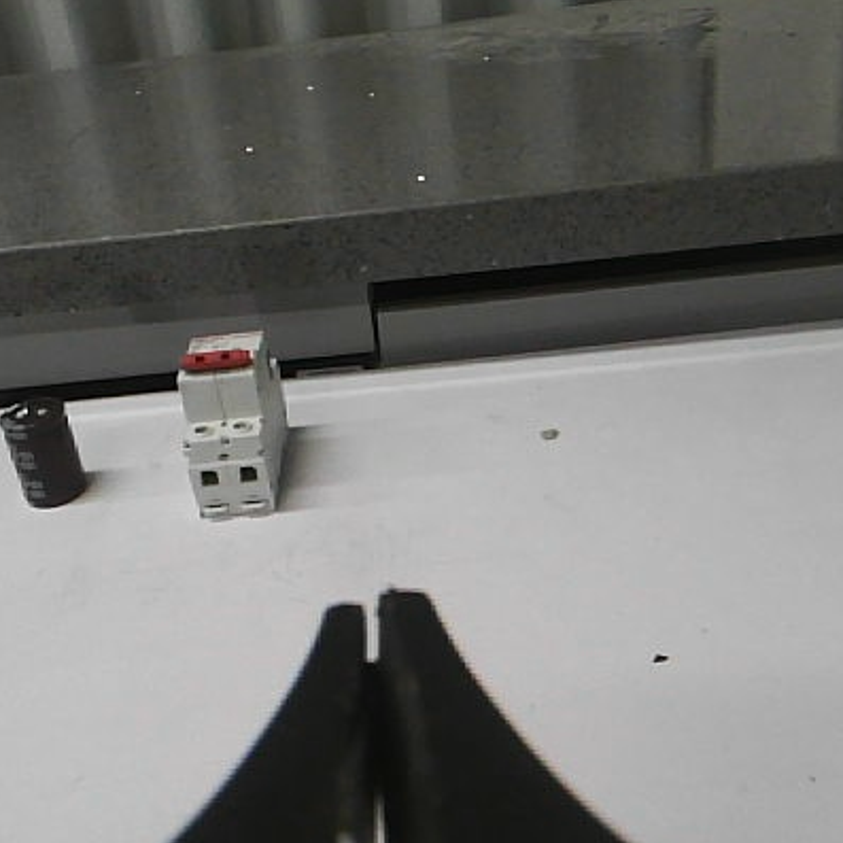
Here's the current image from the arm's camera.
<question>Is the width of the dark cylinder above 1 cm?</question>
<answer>Yep.</answer>
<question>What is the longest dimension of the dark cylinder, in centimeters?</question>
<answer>5.1 cm.</answer>
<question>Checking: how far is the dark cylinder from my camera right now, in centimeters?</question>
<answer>48.7 cm.</answer>
